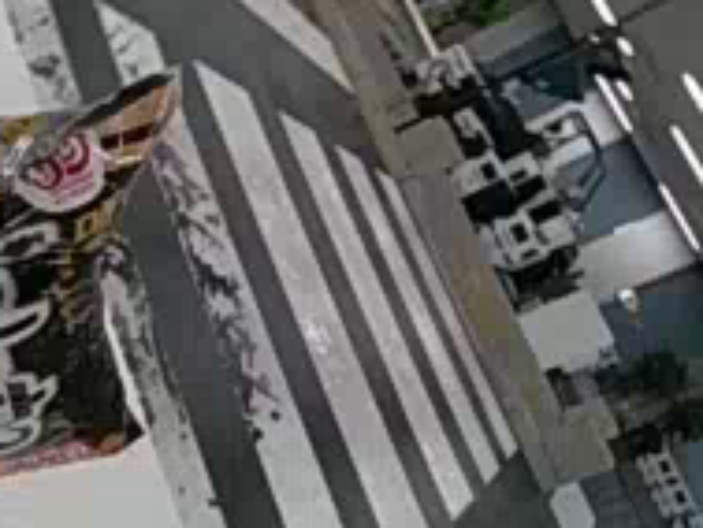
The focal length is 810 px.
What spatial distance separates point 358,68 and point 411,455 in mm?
4019

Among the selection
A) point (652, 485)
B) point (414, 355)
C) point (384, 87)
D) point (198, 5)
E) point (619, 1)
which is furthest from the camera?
point (652, 485)

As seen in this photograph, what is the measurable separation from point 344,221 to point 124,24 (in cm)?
194.3

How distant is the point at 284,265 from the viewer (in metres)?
3.36

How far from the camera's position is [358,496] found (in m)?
3.01

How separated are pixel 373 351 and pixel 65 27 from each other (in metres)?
2.16

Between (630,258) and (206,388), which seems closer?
(206,388)

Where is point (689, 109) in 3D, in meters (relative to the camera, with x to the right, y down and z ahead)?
(3.516, -1.650, 8.950)

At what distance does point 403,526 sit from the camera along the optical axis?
10.875ft

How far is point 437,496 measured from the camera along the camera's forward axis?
3855mm

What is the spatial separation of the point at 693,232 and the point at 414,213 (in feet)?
26.99

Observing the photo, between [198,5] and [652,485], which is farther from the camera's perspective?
[652,485]

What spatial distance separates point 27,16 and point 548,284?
27.393 ft

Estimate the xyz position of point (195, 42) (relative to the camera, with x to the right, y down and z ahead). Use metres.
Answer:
(-0.716, -1.012, 3.574)

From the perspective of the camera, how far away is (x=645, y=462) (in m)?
14.20

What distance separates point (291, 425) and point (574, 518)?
16.274ft

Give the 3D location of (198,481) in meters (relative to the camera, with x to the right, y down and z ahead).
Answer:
(-0.396, 0.555, 2.077)

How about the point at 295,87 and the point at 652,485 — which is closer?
the point at 295,87

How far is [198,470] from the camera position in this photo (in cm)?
210.0

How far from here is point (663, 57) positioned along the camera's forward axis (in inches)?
349.56

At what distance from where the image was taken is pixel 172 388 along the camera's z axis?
2147 millimetres

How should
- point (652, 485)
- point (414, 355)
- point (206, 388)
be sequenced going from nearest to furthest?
point (206, 388) → point (414, 355) → point (652, 485)

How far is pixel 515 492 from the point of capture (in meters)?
5.42
